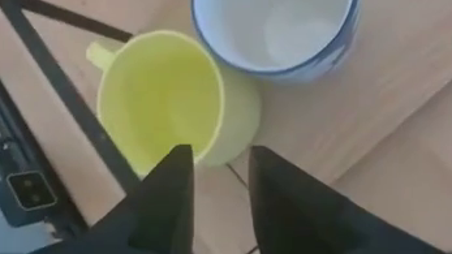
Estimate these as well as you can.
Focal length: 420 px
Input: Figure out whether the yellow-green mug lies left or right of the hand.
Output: left
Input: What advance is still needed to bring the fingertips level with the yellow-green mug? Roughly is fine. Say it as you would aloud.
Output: seventeen centimetres
